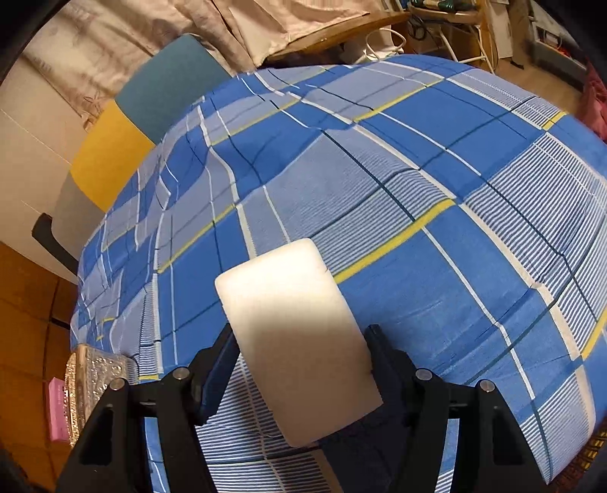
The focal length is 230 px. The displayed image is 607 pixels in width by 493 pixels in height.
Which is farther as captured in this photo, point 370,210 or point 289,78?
point 289,78

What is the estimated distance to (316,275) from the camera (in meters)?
0.109

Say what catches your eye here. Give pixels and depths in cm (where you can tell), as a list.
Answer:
- white foam block (299, 333): 10.0 cm
- blue checked bed sheet (417, 171): 17.0 cm
- shiny silver padded bag (88, 383)

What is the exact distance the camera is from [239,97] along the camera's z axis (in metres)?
0.420

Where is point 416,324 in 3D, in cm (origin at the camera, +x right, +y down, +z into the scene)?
(7.1, 3.7, 12.8)

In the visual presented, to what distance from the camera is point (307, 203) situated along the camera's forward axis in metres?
0.216

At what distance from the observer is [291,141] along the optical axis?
257mm

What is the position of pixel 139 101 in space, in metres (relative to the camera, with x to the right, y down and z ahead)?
(-0.599, -0.602, 0.539)

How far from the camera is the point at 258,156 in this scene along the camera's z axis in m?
0.278

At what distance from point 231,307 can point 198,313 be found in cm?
15.3

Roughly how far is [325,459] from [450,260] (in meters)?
0.155

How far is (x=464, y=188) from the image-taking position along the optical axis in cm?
14.4

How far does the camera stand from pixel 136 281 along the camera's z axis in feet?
1.145

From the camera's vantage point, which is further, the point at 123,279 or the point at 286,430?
the point at 123,279

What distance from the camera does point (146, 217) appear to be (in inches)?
20.32

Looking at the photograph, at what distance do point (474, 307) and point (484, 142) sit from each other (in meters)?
0.162

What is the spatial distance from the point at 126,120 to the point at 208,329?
89.4 centimetres

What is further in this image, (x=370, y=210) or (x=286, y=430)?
(x=370, y=210)
